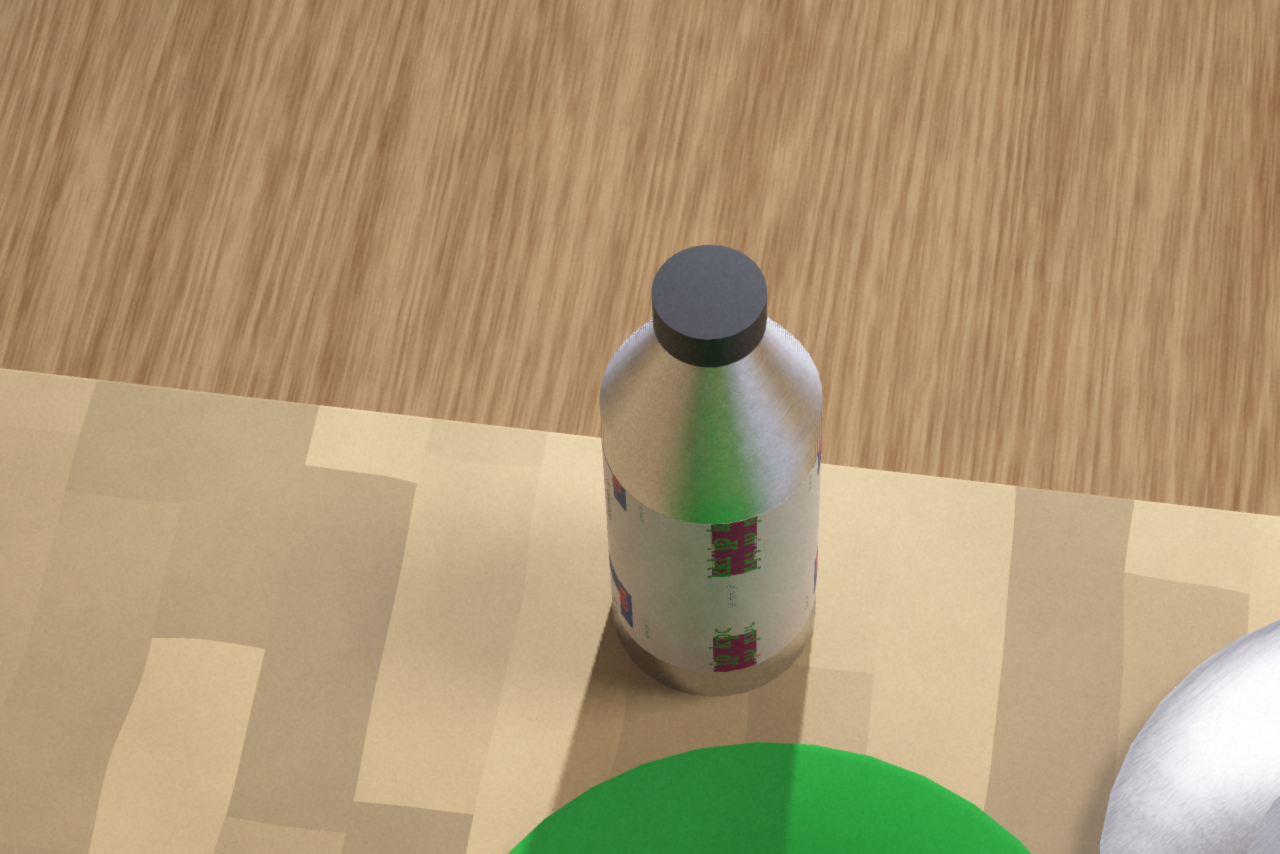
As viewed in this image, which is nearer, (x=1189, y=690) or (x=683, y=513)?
(x=683, y=513)

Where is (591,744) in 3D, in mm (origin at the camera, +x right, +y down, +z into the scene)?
(-14, 93, 1005)

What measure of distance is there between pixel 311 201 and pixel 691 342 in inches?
51.81

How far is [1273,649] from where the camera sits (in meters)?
1.00

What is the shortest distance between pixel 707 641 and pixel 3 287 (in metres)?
1.24

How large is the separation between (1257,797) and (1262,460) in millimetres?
1092

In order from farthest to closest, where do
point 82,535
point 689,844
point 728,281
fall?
point 82,535 > point 689,844 > point 728,281

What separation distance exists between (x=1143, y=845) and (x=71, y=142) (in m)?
1.37

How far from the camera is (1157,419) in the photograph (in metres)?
2.07

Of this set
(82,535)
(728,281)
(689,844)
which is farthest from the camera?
(82,535)

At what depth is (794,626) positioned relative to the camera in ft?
3.28

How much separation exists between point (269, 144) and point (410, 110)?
93 mm

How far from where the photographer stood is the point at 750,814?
975mm

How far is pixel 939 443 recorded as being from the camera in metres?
2.07

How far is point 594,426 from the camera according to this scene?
6.822 ft

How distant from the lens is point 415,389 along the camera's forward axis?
209.7 centimetres

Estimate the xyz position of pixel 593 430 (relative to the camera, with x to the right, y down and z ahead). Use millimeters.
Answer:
(-28, 2, 2078)

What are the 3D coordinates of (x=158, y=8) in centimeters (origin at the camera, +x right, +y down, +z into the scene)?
(-31.7, -27.6, 226.6)

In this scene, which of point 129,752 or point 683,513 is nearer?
point 683,513

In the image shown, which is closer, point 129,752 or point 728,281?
point 728,281

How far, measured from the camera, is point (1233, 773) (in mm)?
984

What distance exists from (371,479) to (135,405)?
0.263ft

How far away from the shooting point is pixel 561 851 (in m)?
0.96
